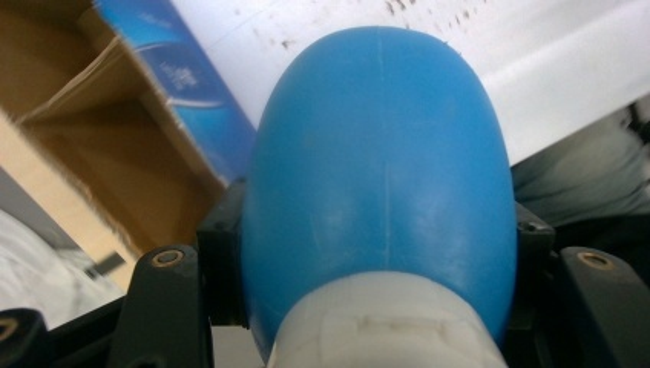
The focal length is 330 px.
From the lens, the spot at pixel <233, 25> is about 14 inches away.
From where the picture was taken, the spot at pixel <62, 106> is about 9 inches away.
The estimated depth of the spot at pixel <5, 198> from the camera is 43 inches.
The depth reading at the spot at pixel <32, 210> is 43 inches.
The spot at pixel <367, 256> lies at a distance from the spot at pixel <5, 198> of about 58 inches.
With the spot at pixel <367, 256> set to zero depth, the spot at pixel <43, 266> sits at 41 inches.
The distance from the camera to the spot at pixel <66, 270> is 43 inches.
